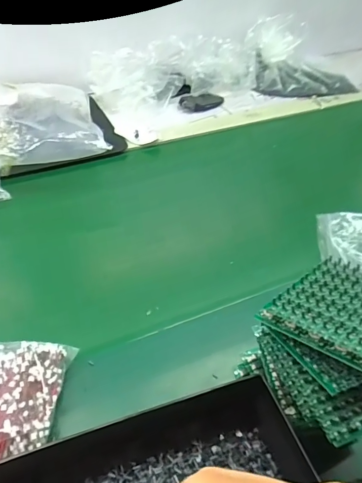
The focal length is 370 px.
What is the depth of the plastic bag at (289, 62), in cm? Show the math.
Opposite edges: (253, 89), (357, 89)
Real size ≈ 26.3 cm
Size in the image = 357 − 253 = 104 px
Distance from the camera = focal length × real size / size in the image = 370 × 26.3 / 104 = 93.6 cm
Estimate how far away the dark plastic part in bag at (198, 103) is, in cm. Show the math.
Opposite edges: (178, 105), (224, 100)
Real size ≈ 10.5 cm
Size in the image = √((224 − 178)² + (105 − 100)²) = 46 px
Distance from the camera = focal length × real size / size in the image = 370 × 10.5 / 46 = 84.5 cm
